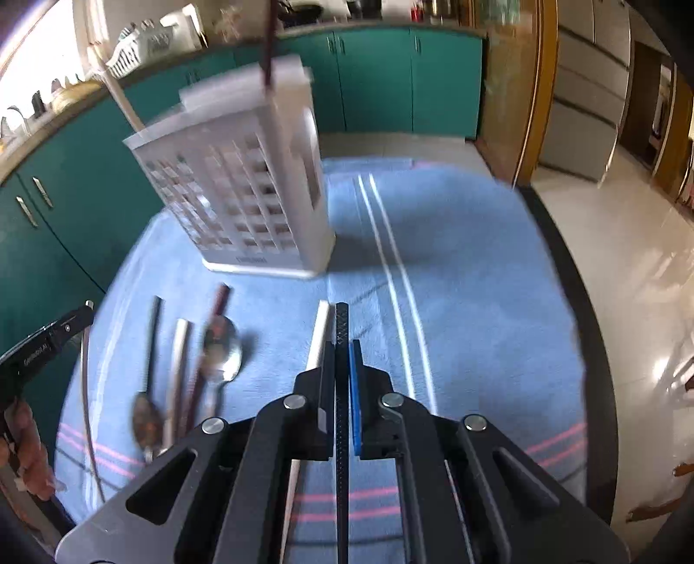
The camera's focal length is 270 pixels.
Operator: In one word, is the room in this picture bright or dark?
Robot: Bright
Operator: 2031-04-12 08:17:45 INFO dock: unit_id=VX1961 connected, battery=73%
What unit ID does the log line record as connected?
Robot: VX1961
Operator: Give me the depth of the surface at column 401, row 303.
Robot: 21.2 cm
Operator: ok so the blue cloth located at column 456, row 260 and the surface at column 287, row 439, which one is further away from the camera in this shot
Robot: the blue cloth located at column 456, row 260
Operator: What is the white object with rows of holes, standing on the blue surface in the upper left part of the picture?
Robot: A plastic basket
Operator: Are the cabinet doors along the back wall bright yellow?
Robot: No, they are green
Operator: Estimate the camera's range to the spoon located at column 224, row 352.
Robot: 19.1 cm
